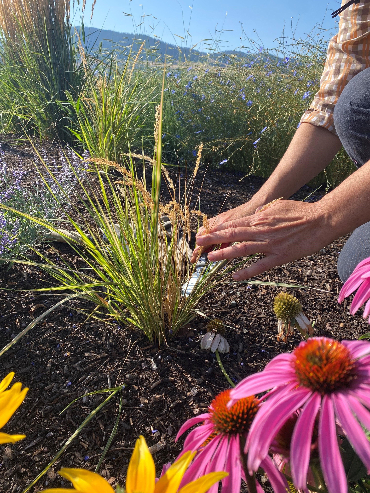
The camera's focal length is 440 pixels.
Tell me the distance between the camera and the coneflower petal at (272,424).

Around 0.203 m

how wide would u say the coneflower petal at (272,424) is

Around 0.012 m

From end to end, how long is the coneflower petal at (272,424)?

Around 0.045 m

